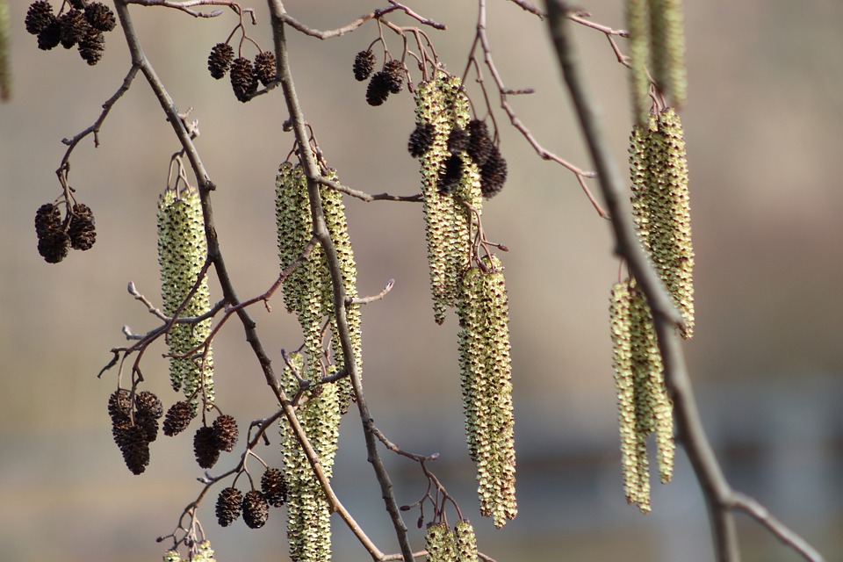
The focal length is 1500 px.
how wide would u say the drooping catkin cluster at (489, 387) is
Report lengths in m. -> 0.014 metres
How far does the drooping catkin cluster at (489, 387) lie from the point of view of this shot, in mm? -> 435 millimetres
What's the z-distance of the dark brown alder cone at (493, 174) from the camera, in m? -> 0.423 metres
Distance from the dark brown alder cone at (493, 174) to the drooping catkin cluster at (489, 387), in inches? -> 2.5 inches
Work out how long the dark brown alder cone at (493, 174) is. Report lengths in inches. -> 0.6 inches
